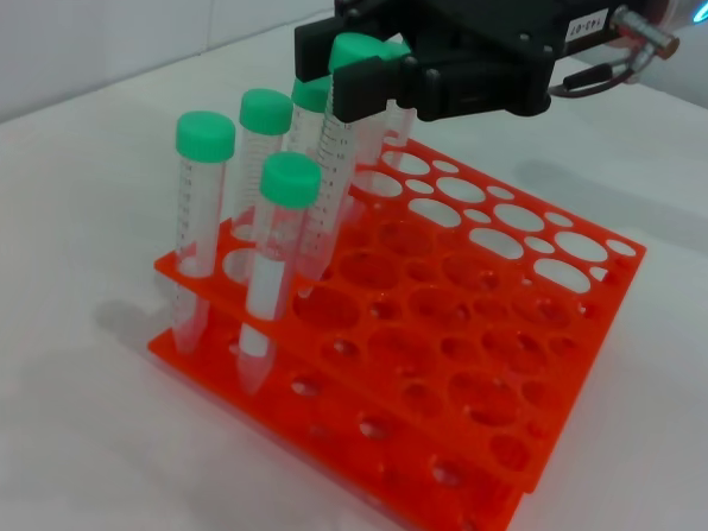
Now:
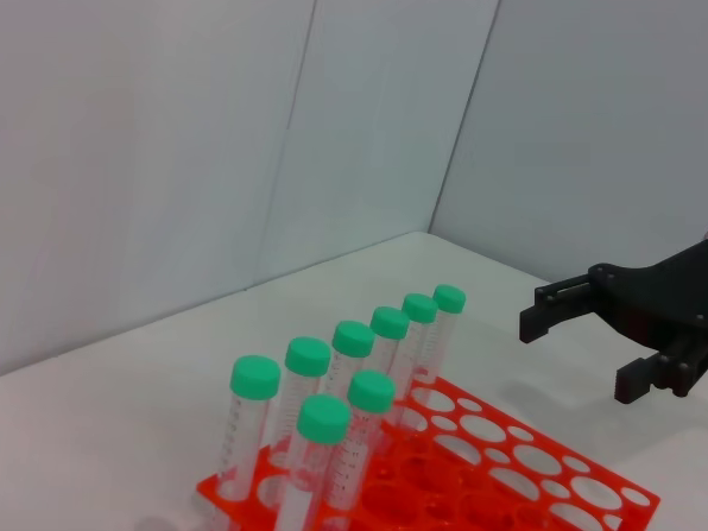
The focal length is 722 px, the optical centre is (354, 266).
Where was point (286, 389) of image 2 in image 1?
[244, 152]
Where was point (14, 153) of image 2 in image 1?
out of view
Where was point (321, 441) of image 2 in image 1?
[289, 205]
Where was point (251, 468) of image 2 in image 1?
[213, 243]
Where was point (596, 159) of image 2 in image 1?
out of view
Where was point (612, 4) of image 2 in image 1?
out of view
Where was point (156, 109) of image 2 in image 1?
out of view
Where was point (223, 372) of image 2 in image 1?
hidden
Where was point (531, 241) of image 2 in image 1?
hidden
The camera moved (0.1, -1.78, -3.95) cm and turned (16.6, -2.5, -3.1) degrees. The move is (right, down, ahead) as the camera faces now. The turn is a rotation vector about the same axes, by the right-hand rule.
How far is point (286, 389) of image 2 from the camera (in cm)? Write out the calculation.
Match in image 1: (244, 152)
Lens distortion: small
Corrected for the turn = (244, 152) rotated by (-16.6, 2.5, 3.1) degrees = (277, 358)
Parallax in y = 358 − 389 = -31 px
Pixels from centre = 358 − 266 = 92 px
Depth = (focal length × move down − pixels from centre × move ahead) / parallax = (722 × (-1.78) − 92 × (-3.95)) / (-31) = (-1285.16 − (-363.4)) / (-31) = -921.76 / (-31) = 29.7 cm
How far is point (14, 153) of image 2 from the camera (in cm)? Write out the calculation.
Match in image 1: out of view, so can't triangulate
Depth ≈ 39.8 cm
